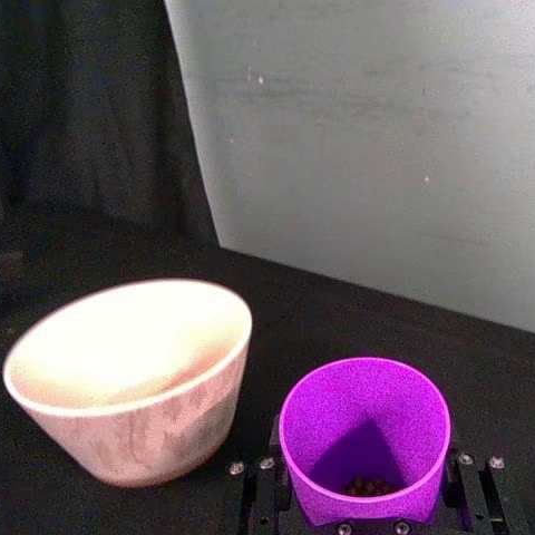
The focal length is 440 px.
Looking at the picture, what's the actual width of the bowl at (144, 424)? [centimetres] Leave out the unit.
13.1

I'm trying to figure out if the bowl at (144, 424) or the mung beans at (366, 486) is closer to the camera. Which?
mung beans

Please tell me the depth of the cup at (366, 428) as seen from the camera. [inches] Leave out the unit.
6.4

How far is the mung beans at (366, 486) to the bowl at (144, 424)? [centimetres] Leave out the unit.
11.5

